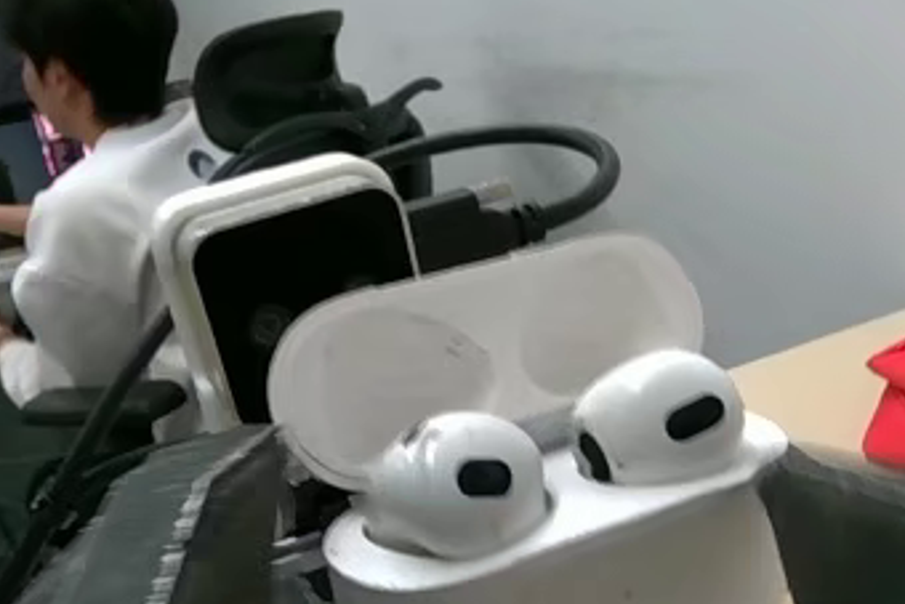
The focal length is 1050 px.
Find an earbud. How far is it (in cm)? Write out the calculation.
Pixel: (661, 421)
Edges: (576, 416), (743, 416)
Apparent size = 743 - 576 = 167 px
Actual size: about 1.9 cm
Distance from the camera = focal length * actual size / apparent size = 1050 * 1.9 / 167 = 11.9 cm
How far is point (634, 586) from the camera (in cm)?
11.3
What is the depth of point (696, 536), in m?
0.112
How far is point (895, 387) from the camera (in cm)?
63.7
